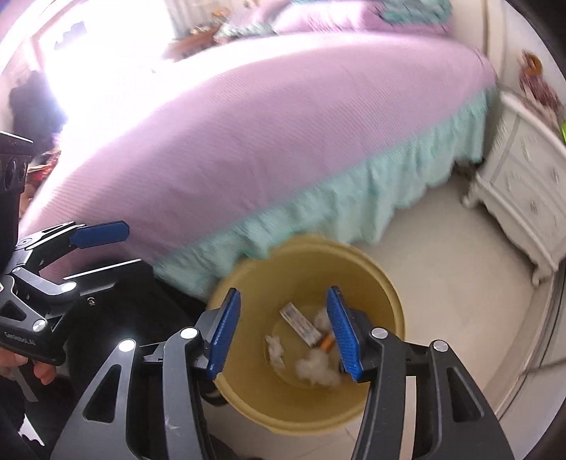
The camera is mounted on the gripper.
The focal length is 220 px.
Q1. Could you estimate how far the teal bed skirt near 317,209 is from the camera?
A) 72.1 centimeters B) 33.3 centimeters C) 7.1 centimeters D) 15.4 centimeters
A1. B)

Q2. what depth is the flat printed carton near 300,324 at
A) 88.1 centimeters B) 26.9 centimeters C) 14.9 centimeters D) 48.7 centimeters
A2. D)

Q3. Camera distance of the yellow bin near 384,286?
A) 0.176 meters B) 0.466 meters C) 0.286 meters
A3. C)

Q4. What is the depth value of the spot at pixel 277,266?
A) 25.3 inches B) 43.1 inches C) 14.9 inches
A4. C)

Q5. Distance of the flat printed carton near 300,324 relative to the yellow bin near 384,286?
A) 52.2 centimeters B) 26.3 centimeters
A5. B)

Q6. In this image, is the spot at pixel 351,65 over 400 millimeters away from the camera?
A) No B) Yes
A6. A)

